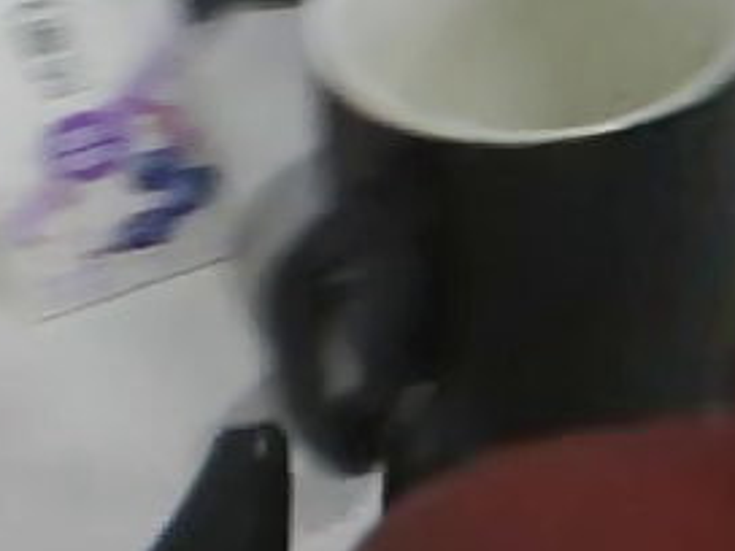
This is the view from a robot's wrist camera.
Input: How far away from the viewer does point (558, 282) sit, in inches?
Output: Roughly 9 in.
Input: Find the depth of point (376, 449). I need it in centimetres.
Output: Roughly 24 cm.
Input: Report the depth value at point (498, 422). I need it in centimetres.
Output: Roughly 25 cm.
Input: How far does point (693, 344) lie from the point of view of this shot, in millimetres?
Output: Roughly 243 mm.
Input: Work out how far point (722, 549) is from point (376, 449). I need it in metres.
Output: Roughly 0.17 m.
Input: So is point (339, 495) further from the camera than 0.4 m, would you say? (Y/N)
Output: N.
